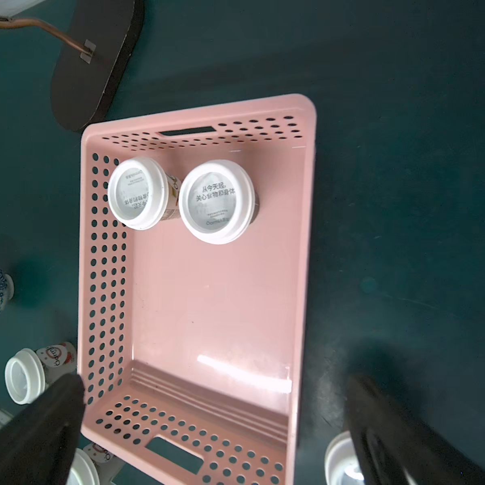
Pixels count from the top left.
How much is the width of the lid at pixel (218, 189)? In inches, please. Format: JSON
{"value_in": 2.7}
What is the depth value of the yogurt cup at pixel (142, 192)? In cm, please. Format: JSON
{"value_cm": 28.4}
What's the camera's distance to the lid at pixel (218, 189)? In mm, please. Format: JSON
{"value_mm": 245}
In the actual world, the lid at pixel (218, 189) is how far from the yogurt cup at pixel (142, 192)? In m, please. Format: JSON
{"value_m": 0.087}
